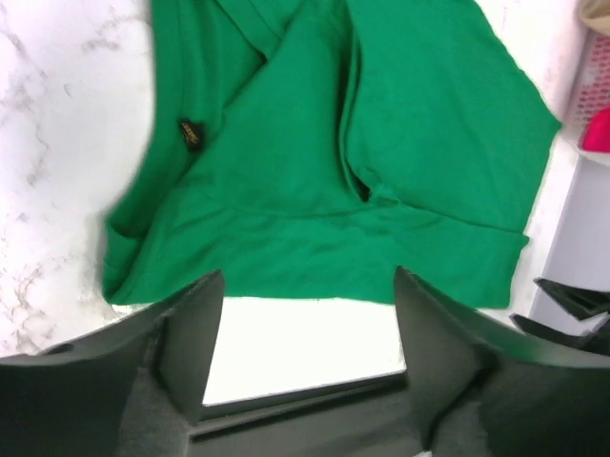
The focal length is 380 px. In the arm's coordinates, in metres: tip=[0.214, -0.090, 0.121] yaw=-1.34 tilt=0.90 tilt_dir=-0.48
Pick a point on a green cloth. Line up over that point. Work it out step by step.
Green cloth: pixel (379, 135)
Where the gripper would land: (196, 228)
Offset right in the image ~ 0.172 m
Offset up in the image ~ 0.056 m
Image right, in the arm's axes = (cos(yaw), sin(yaw)) = (cos(-1.34), sin(-1.34)) = (0.229, -0.973)
Image up, in the arm's axes = (-sin(yaw), cos(yaw)) = (0.973, 0.229)
Move = offset right * image right + offset up * image up = 0.172 * (0.229, -0.973) + 0.056 * (0.973, 0.229) = (0.094, -0.155) m
Target = tip + move = (0.214, -0.090) + (0.094, -0.155) = (0.308, -0.245) m
Distance to move = sqrt(0.094**2 + (-0.155)**2) = 0.181 m
Lined up before the move (within 0.02 m)? 0.181 >= 0.02, so no
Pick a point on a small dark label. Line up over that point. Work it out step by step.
Small dark label: pixel (192, 130)
Where the gripper would land: (196, 228)
Offset right in the image ~ 0.002 m
Offset up in the image ~ 0.059 m
Image right, in the arm's axes = (cos(yaw), sin(yaw)) = (cos(-1.34), sin(-1.34)) = (0.229, -0.973)
Image up, in the arm's axes = (-sin(yaw), cos(yaw)) = (0.973, 0.229)
Move = offset right * image right + offset up * image up = 0.002 * (0.229, -0.973) + 0.059 * (0.973, 0.229) = (0.058, 0.012) m
Target = tip + move = (0.214, -0.090) + (0.058, 0.012) = (0.272, -0.078) m
Distance to move = sqrt(0.058**2 + 0.012**2) = 0.059 m
Lined up before the move (within 0.02 m)? 0.059 >= 0.02, so no
